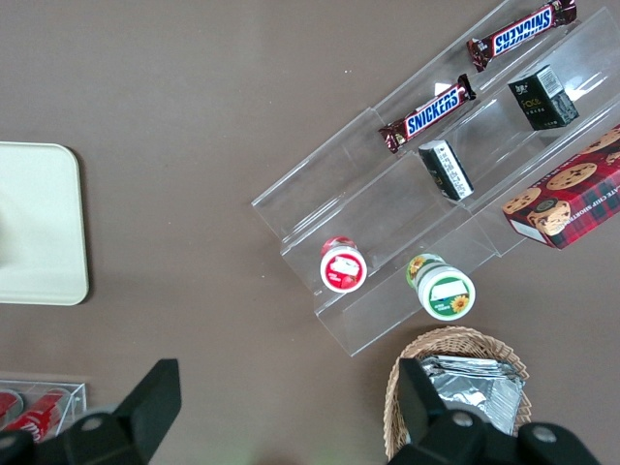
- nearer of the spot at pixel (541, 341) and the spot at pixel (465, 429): spot at pixel (465, 429)
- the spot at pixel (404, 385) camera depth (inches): 5.1
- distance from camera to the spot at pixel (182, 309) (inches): 24.9
